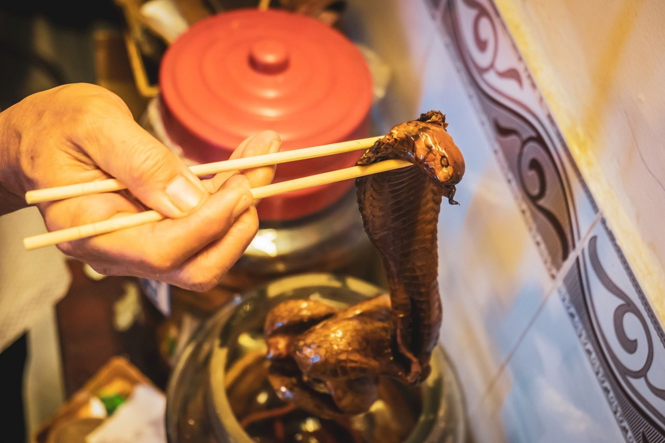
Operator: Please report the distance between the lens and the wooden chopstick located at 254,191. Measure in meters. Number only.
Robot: 0.447
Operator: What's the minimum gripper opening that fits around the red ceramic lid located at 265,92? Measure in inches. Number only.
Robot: 7.0
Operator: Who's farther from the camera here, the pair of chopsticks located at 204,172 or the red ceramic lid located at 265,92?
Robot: red ceramic lid
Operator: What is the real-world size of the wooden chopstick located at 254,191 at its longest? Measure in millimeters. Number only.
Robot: 216
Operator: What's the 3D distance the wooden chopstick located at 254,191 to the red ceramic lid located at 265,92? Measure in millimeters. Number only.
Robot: 252
